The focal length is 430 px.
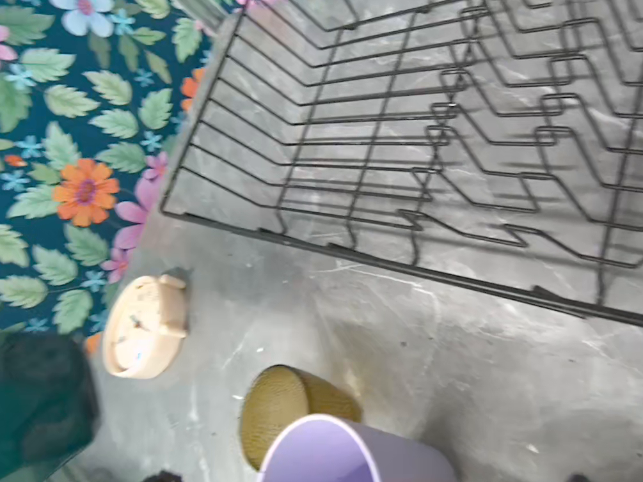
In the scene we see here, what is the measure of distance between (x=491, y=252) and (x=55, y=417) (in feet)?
0.991

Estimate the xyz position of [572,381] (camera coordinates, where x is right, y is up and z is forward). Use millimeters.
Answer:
(169, -88, 272)

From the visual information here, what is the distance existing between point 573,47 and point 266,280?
37.0 cm

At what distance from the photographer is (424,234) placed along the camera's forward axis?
0.384 meters

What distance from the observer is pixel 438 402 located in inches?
12.85

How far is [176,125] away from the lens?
2.819 feet

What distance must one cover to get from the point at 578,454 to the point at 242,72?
65.1cm

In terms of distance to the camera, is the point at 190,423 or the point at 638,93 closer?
the point at 638,93

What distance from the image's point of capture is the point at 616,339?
264 millimetres

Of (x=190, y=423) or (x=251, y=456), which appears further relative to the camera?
(x=190, y=423)

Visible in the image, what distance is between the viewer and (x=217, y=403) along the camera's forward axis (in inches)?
19.17

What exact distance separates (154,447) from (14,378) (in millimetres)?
360

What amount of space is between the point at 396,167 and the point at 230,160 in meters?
0.296

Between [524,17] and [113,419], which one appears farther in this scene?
[113,419]

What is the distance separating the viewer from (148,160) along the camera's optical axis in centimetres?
82.9

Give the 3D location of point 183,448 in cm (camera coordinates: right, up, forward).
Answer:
(-15.2, -22.1, 49.9)

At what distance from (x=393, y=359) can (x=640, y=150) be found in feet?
0.779

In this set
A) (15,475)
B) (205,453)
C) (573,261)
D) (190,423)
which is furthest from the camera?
(190,423)

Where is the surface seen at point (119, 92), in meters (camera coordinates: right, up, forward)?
(-0.342, 0.240, 0.785)

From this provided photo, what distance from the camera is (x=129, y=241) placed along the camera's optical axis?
0.817 metres

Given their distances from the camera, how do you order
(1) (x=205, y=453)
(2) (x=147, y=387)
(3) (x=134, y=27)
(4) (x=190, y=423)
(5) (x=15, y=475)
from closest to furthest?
(5) (x=15, y=475) → (1) (x=205, y=453) → (4) (x=190, y=423) → (2) (x=147, y=387) → (3) (x=134, y=27)

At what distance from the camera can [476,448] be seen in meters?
0.297

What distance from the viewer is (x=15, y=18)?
0.679m
